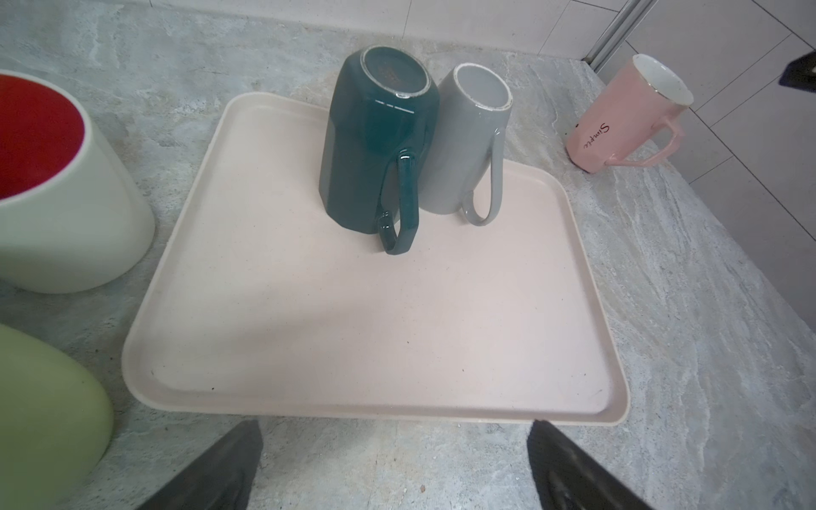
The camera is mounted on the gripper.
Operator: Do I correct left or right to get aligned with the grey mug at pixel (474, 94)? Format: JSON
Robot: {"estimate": "right"}
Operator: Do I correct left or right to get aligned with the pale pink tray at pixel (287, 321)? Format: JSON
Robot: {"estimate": "left"}
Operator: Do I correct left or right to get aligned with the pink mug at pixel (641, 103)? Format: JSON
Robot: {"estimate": "right"}
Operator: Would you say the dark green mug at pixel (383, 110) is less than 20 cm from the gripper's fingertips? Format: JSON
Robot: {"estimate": true}
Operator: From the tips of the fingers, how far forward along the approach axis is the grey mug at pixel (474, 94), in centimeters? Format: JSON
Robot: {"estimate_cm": 19}
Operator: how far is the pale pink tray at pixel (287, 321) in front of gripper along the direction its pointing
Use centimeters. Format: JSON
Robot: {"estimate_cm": 11}
